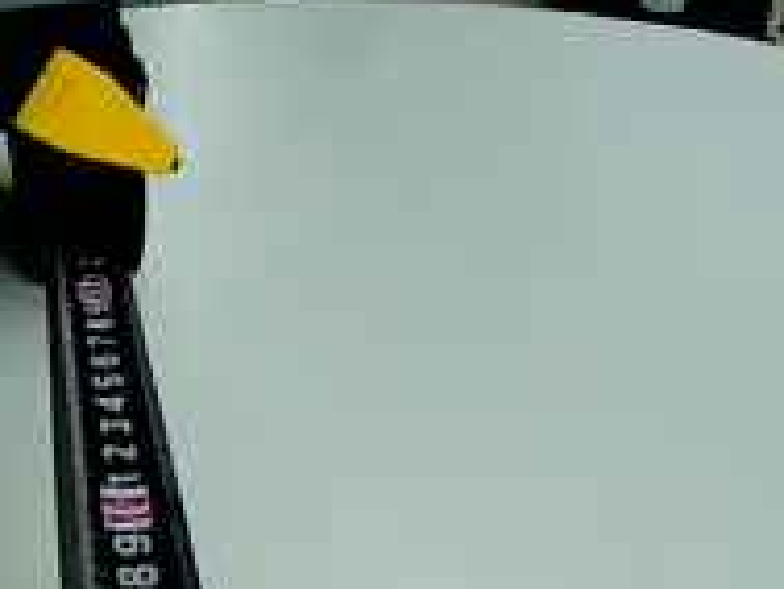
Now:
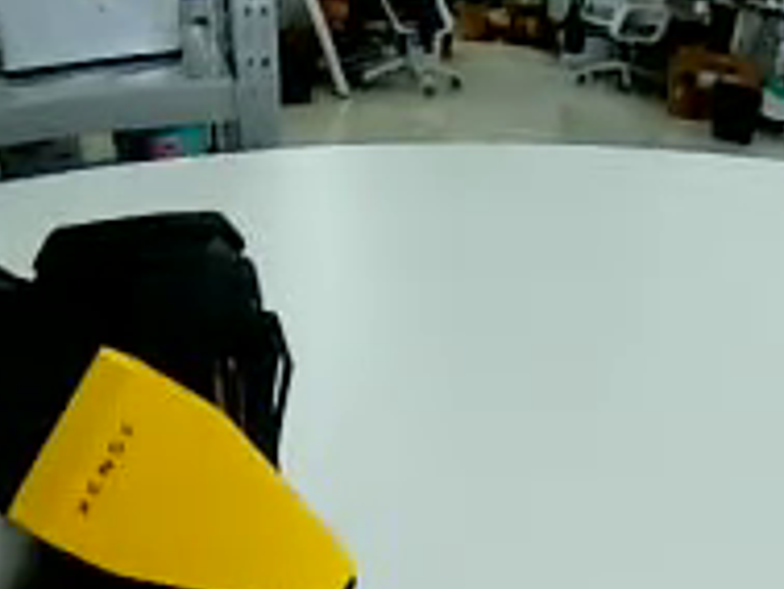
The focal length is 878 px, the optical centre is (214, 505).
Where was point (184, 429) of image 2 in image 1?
[82, 79]
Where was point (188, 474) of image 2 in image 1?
[84, 100]
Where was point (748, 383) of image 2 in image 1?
[481, 135]
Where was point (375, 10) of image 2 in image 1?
out of view
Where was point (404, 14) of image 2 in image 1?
out of view
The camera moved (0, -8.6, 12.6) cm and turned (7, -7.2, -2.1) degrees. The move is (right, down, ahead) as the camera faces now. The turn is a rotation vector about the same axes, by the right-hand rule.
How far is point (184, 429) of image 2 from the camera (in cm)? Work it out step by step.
Match in image 1: (82, 79)
Lens distortion: too large to triangulate
Depth ≈ 12.7 cm
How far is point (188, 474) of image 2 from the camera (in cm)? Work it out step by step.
Match in image 1: (84, 100)
Lens distortion: too large to triangulate
Depth ≈ 12.8 cm
